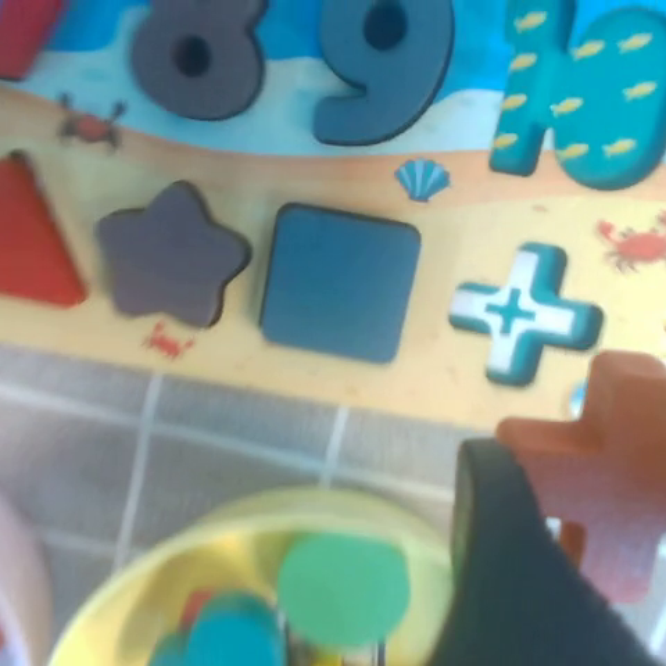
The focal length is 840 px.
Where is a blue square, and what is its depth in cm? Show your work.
Position in the image: (342, 267)
Endpoints: (326, 353), (352, 214)
Apparent span = sqrt((352 - 326)^2 + (353 - 214)^2) = 141 px
True span ≈ 3.3 cm
Depth = focal length * true span / apparent span = 840 * 3.3 / 141 = 19.7 cm
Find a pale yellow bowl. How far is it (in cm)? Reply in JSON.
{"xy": [236, 547], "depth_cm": 22.2}
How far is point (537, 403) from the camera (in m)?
0.21
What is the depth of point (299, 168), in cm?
19.4
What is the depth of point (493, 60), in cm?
18.5
